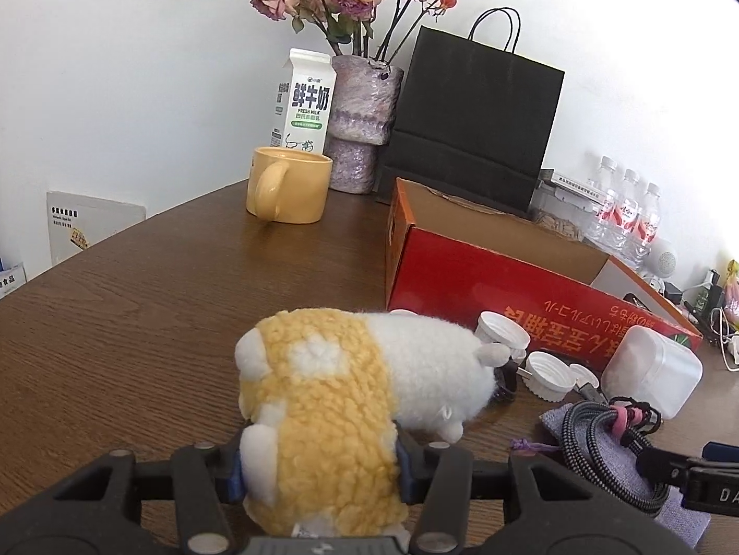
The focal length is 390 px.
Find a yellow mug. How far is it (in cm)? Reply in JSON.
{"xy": [289, 181], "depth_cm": 40.5}
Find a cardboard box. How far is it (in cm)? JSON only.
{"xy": [460, 259], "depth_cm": 25.8}
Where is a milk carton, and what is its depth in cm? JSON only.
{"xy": [306, 84], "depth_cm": 51.2}
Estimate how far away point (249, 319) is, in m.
0.254
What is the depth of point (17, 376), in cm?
16.4
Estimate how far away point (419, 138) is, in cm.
57.0
